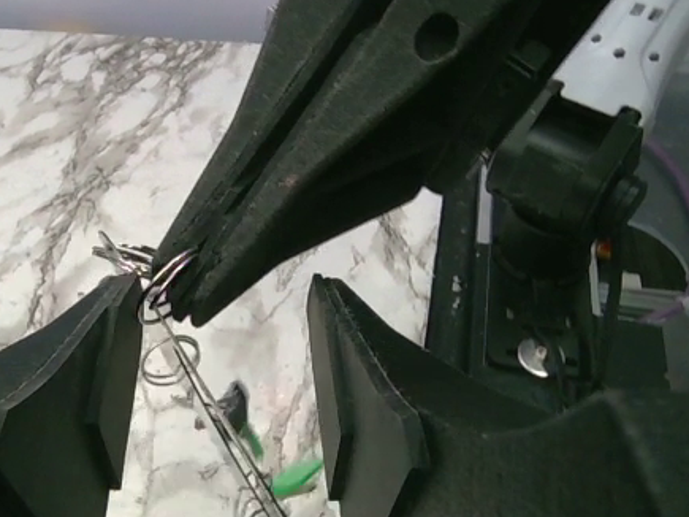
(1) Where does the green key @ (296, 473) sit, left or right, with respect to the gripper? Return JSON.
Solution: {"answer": "right"}
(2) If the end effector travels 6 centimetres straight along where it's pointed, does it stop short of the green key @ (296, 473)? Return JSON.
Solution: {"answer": false}
